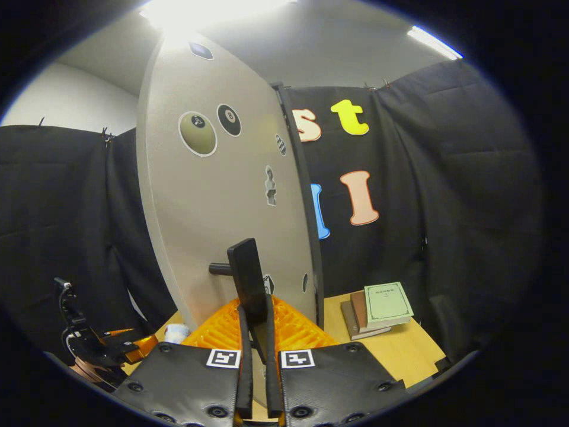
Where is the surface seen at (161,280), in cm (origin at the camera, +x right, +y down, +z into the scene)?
(-78.7, 49.7, 97.4)

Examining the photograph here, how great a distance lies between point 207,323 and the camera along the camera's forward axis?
0.084 m

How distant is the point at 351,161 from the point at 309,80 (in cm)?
71.9

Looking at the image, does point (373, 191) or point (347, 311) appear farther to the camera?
point (373, 191)

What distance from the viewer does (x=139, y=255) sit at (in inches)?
36.50

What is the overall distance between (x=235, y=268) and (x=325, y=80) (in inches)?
55.98

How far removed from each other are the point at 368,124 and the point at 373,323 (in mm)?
1143

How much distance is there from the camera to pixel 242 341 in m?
0.069

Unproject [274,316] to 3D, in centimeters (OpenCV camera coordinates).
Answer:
(-0.4, 7.0, 9.8)

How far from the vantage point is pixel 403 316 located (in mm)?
460

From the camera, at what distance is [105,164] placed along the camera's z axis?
0.843 meters

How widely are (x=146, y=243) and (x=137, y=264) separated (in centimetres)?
19.1

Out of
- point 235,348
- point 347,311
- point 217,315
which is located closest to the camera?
point 235,348

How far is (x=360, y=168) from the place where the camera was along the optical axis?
95.3 cm

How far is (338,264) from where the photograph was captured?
95.0 centimetres

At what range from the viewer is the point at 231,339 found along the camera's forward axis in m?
0.071

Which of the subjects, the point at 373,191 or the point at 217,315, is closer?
the point at 217,315

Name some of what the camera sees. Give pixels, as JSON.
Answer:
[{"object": "door", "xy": [228, 196]}]
